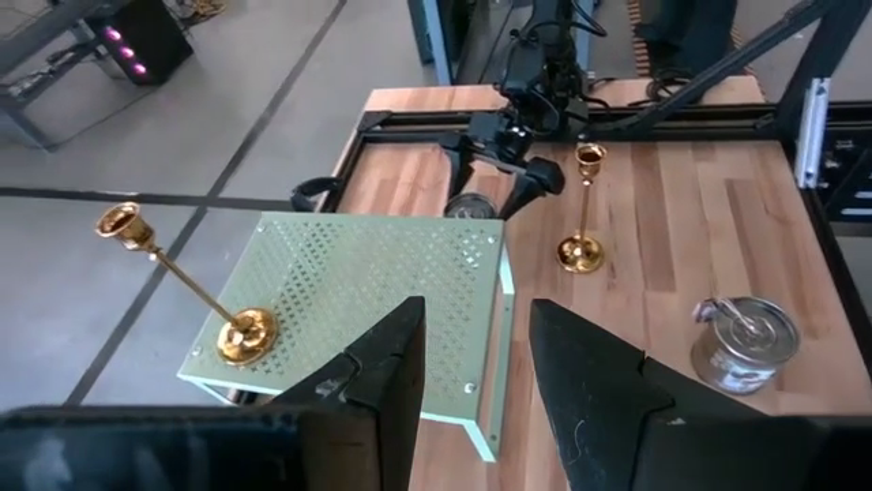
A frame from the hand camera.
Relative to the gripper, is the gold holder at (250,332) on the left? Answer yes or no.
Yes

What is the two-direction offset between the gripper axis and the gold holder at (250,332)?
It's 0.209m to the left and 0.183m down in the gripper's frame.

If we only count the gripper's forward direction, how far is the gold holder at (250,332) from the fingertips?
Something like 0.305m.

